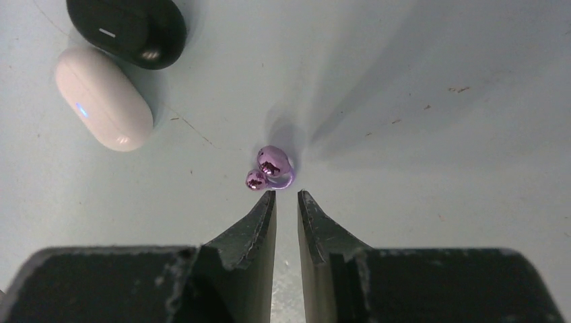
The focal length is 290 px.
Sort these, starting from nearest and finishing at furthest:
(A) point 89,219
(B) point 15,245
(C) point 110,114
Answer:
(C) point 110,114, (A) point 89,219, (B) point 15,245

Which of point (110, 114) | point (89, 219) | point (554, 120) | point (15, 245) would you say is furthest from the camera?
point (15, 245)

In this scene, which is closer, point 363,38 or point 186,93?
point 363,38

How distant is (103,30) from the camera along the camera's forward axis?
0.478 ft

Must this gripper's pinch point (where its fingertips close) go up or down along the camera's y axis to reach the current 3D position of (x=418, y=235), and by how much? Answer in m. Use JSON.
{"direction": "down", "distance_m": 0.023}

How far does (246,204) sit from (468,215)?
0.124 metres

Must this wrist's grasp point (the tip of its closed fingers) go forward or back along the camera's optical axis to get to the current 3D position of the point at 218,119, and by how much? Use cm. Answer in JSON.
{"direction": "forward", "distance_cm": 2.0}

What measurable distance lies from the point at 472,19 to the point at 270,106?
10.0 cm

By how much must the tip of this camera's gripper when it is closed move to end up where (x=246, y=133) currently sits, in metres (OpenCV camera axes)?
(-0.024, -0.034, 0.018)

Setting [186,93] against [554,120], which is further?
[186,93]

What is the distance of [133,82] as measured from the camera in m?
0.178

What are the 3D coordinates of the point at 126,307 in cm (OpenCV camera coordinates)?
(-1.7, 1.5, 3.0)

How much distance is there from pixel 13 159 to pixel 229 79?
0.209 metres

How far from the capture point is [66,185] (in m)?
0.226

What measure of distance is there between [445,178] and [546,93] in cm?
5.4

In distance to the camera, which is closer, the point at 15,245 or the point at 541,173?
the point at 541,173

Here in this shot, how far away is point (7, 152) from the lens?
0.763 feet

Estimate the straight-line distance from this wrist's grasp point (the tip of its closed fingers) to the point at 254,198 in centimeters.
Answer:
3.7

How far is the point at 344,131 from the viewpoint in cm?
15.1

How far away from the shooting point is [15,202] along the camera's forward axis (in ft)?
0.824

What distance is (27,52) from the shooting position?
194 mm

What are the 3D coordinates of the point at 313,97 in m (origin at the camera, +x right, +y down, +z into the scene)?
(0.013, -0.034, 0.150)

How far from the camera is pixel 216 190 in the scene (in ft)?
0.611

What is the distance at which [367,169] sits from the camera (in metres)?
0.154

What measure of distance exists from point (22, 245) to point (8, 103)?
14.0 cm

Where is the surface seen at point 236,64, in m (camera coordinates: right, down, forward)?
(-0.028, -0.053, 0.156)

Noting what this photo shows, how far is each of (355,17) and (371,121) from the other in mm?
49
